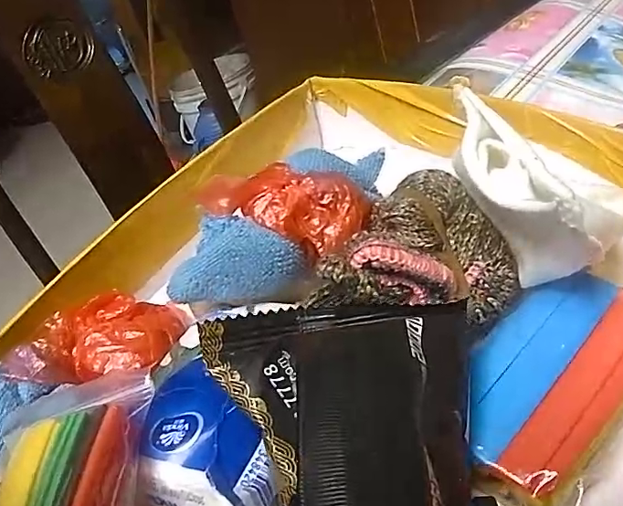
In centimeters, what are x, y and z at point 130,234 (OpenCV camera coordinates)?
(-7.9, -1.0, 23.8)

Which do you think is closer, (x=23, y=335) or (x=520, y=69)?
(x=23, y=335)

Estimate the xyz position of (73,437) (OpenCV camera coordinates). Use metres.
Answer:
(-0.067, 0.047, 0.140)

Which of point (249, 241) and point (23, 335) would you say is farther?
point (23, 335)

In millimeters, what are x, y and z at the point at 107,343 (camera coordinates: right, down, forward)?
(-72, 29, 186)

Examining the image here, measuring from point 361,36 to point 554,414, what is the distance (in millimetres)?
1451

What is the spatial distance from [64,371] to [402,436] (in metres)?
0.133

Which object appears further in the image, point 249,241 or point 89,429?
point 249,241

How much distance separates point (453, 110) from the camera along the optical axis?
24.7cm

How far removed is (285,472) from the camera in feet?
0.416

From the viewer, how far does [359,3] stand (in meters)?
1.376

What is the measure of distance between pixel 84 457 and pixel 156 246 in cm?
12.6

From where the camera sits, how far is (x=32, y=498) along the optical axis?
12.7cm

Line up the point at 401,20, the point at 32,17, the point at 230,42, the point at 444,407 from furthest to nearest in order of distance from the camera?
the point at 230,42
the point at 401,20
the point at 32,17
the point at 444,407

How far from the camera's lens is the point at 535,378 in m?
0.145

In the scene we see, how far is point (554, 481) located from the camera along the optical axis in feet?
0.405

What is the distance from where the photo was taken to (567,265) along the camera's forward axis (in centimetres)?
16.2

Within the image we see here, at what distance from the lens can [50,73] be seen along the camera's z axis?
692 mm

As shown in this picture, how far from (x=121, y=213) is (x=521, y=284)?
0.723 metres

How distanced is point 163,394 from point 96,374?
1.39 inches

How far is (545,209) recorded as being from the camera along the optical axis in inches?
5.77

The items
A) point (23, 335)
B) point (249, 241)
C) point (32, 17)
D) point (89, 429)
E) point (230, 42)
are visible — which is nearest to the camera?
point (89, 429)
